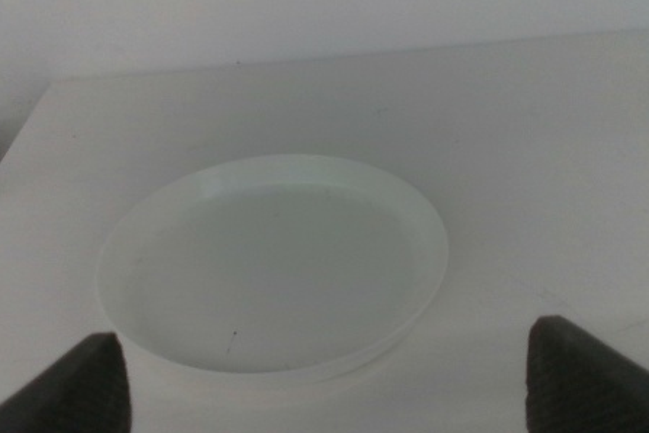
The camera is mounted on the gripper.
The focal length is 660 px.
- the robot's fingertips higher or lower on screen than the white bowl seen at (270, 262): lower
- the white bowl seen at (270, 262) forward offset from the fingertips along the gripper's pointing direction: 0.231 meters
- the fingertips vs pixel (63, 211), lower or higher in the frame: lower
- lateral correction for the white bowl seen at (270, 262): left
